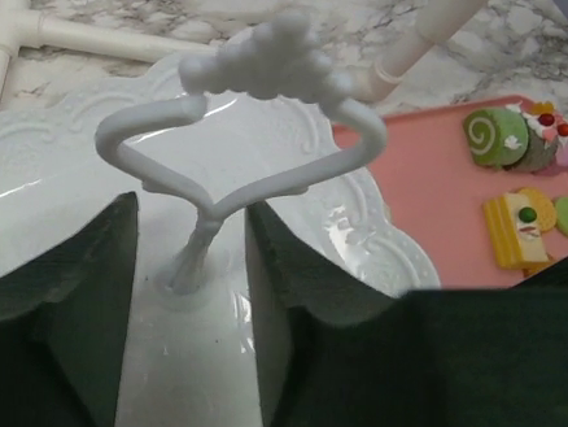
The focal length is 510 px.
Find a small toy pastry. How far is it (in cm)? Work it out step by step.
Pixel: (514, 229)
Edges: (505, 194), (524, 268)
Size in the image = sqrt((524 - 505)^2 + (268 - 194)^2) = 76 px
Physical size ≈ 6.8 cm
Depth = focal length * physical size / size in the image = 510 * 6.8 / 76 = 45.6 cm
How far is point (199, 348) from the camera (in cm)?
15.3
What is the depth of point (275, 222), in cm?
11.8
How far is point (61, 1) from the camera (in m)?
0.507
